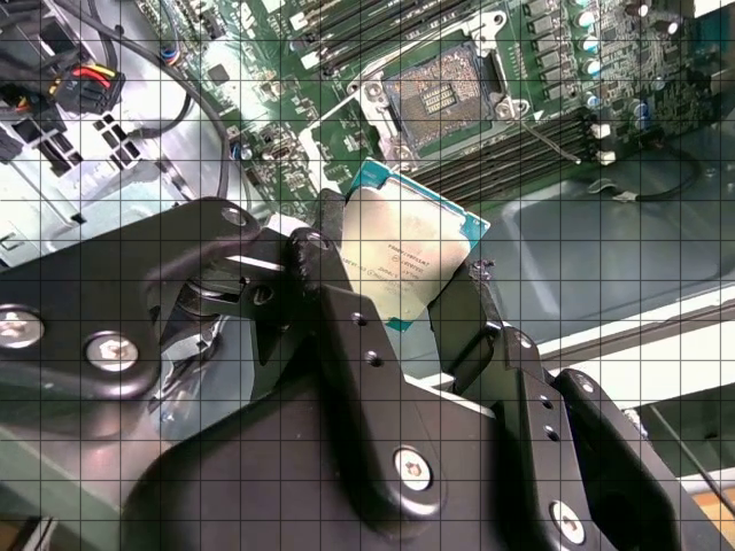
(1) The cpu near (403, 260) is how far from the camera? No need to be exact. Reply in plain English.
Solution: Roughly 15 cm.
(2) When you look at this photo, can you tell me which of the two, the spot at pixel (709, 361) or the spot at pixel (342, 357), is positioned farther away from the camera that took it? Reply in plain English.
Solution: Farther: the spot at pixel (709, 361)
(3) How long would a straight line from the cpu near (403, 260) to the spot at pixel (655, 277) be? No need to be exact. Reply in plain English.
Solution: I'd say 16 cm.
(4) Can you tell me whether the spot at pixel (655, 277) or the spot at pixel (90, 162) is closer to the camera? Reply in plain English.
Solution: The closer one is the spot at pixel (655, 277).
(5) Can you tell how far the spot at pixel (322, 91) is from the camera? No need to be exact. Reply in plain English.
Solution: Roughly 29 cm.
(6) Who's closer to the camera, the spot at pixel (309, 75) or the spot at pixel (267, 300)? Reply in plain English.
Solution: I'd say the spot at pixel (267, 300).
